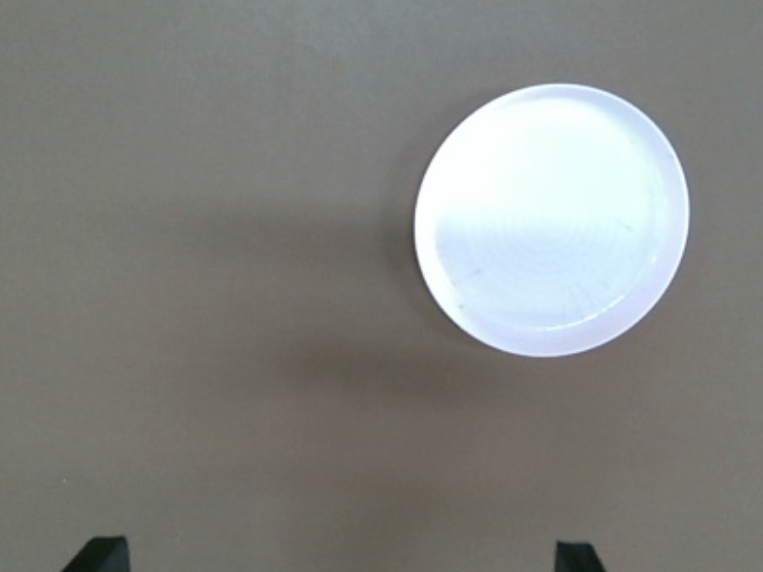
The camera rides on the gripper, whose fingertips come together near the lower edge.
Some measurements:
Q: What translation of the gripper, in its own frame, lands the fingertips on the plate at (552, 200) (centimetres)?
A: Right: 12.1 cm, up: 8.6 cm, forward: 34.5 cm
